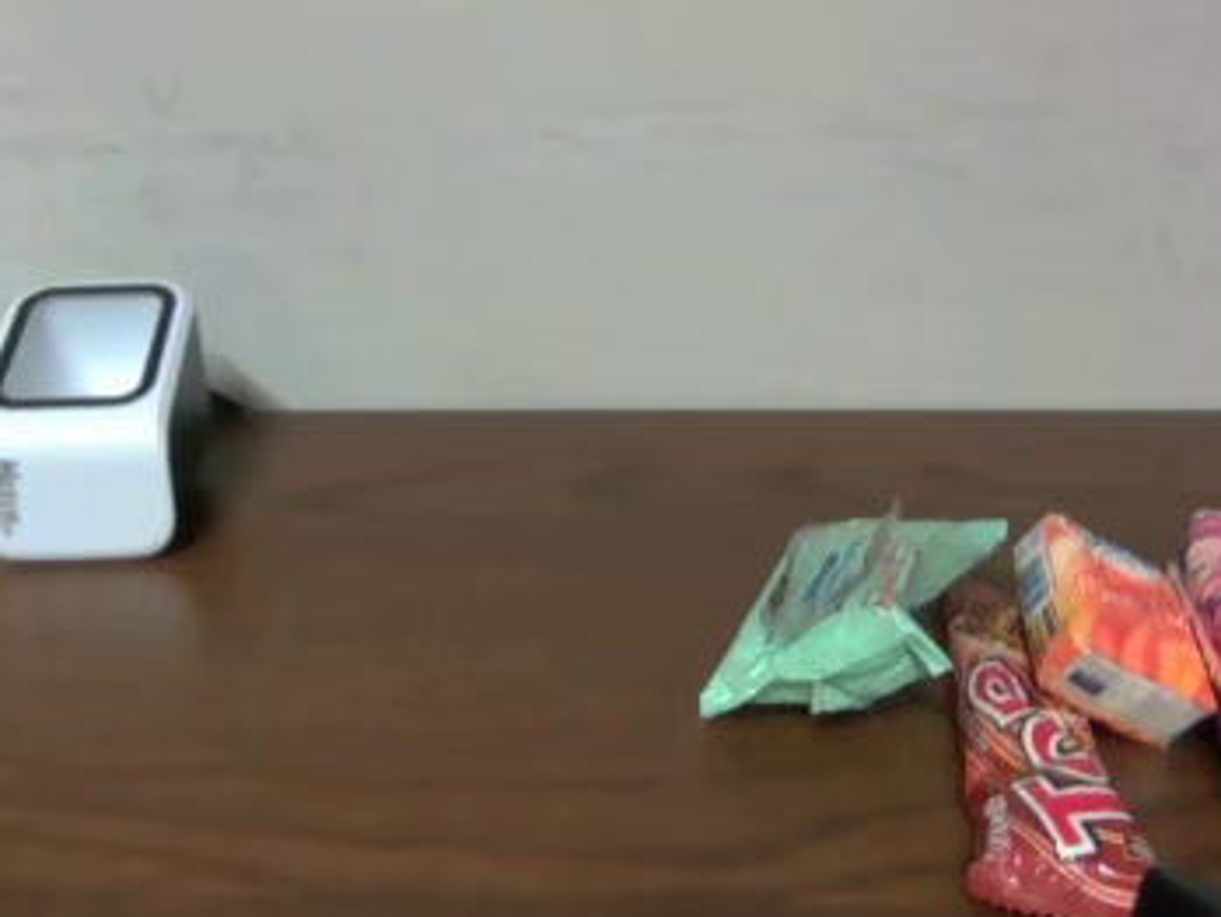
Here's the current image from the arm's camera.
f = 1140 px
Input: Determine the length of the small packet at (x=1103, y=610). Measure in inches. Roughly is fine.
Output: Roughly 3 in.
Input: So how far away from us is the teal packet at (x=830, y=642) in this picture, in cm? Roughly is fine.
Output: Roughly 37 cm.
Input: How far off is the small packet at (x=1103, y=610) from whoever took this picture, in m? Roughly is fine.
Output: Roughly 0.37 m.
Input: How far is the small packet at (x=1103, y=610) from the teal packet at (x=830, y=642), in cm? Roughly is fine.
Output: Roughly 9 cm.
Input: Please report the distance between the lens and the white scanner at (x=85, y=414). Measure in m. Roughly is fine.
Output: Roughly 0.46 m.
